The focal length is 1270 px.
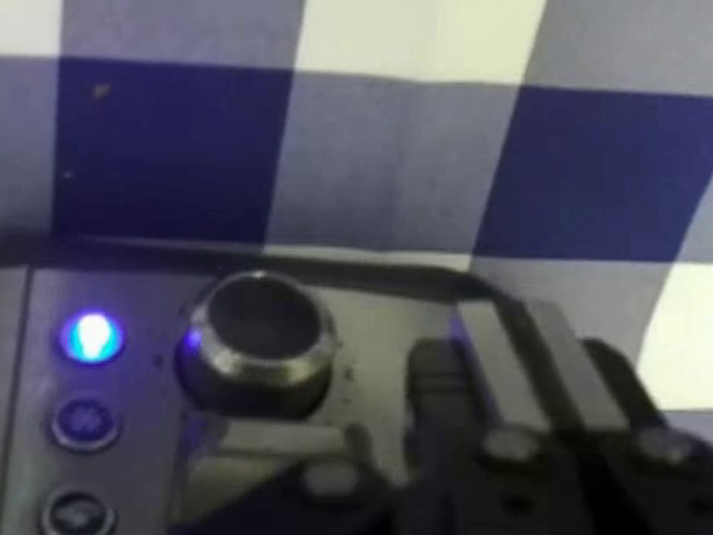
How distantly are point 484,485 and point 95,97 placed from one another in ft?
0.448

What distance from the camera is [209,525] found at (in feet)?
0.371

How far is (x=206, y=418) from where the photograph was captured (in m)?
0.209

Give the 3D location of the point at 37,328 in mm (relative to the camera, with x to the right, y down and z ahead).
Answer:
(-56, 11, 218)

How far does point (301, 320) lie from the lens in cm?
21.3

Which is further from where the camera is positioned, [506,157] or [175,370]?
[506,157]

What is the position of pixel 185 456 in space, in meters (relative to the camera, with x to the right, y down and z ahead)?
(-0.028, 0.030, 0.202)

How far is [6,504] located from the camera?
0.193 m

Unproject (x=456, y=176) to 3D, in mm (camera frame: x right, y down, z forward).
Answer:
(19, -18, 252)

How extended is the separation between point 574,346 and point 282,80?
0.099 meters

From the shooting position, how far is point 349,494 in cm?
11.7

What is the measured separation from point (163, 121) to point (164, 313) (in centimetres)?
3.9

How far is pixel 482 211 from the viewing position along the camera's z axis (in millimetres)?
258

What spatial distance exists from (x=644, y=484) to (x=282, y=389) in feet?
0.297

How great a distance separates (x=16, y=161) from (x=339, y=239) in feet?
0.217

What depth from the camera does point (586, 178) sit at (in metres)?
0.255

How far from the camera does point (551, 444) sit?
0.131 m

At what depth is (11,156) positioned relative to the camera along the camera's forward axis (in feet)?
0.789

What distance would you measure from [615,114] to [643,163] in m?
0.013
